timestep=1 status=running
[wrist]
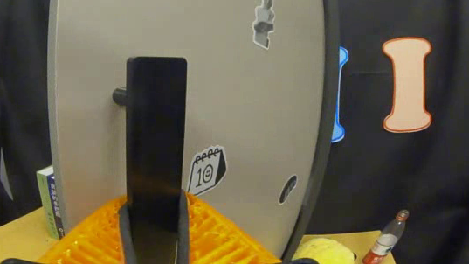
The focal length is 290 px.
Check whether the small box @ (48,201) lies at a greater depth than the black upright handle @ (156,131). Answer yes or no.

yes

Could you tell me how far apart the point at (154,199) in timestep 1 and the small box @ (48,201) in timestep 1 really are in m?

0.605

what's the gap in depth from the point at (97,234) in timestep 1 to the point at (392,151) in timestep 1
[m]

0.633

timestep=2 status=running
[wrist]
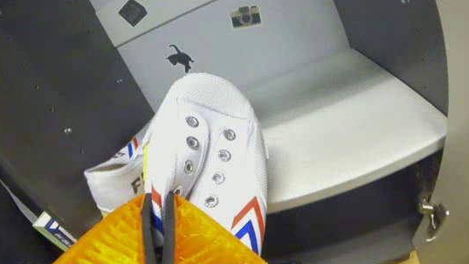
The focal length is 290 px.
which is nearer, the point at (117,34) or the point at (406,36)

point at (406,36)

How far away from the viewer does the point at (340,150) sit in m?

0.234

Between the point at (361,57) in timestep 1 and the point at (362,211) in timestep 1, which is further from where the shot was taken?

point at (362,211) in timestep 1

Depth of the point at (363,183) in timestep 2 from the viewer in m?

0.201

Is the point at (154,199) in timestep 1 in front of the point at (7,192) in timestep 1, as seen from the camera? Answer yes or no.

yes

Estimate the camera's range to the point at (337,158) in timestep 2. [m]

0.228

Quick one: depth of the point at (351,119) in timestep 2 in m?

0.263

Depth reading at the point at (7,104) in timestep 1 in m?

0.789

